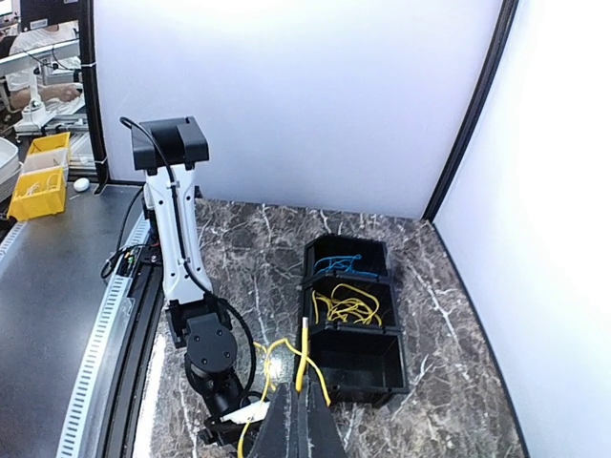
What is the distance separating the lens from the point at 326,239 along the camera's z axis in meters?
0.72

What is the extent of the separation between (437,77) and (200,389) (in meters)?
0.84

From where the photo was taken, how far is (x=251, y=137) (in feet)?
2.68

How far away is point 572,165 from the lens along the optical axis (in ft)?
1.52

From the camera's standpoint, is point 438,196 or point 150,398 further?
point 438,196

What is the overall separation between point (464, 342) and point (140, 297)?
694 mm

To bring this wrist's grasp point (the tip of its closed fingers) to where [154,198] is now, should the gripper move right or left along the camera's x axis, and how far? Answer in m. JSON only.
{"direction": "left", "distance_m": 0.170}

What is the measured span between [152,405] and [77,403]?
13.4 centimetres

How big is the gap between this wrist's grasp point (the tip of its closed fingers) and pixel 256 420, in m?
0.28

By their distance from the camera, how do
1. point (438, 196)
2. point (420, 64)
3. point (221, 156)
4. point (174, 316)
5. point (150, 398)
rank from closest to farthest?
point (174, 316) < point (150, 398) < point (420, 64) < point (221, 156) < point (438, 196)

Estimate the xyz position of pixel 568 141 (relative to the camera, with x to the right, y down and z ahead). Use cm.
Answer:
(53.2, -17.2, 47.0)

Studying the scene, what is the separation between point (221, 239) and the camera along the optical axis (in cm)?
76.6

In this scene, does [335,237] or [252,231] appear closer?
[335,237]

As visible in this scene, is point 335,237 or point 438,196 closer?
point 335,237

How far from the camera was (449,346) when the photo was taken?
61.8 centimetres

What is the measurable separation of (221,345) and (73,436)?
13.19 inches

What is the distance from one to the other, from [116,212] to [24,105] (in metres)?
0.88

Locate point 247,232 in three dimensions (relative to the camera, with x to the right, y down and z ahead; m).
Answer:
(-0.120, 0.006, 0.799)

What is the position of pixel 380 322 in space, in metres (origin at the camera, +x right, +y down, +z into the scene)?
(0.165, 0.184, 0.614)

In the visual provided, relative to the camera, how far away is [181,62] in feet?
2.21

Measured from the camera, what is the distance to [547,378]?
1.514 ft

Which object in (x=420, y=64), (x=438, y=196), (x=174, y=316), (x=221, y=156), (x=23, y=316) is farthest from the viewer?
(x=438, y=196)

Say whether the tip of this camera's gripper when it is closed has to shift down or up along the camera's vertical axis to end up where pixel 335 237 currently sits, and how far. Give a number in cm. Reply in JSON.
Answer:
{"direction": "up", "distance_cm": 3.6}

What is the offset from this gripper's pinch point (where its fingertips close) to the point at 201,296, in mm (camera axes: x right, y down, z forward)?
(-125, 36, 320)

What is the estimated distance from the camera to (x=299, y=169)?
88.9cm

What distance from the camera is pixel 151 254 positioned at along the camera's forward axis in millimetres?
680

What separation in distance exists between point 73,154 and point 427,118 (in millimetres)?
1134
